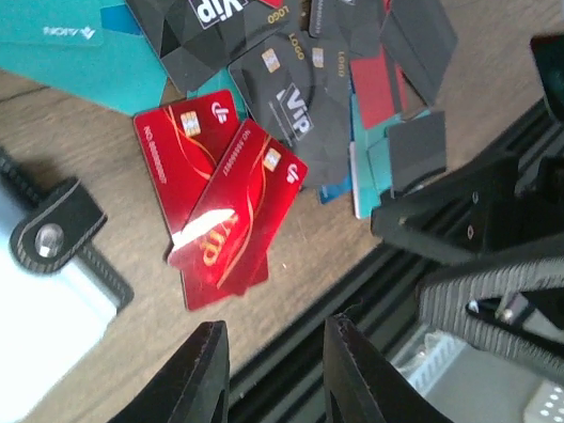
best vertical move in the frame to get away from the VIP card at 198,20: down
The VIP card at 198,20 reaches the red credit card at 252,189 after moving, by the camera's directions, 2.4 cm to the right, 8.0 cm down and 3.2 cm forward.
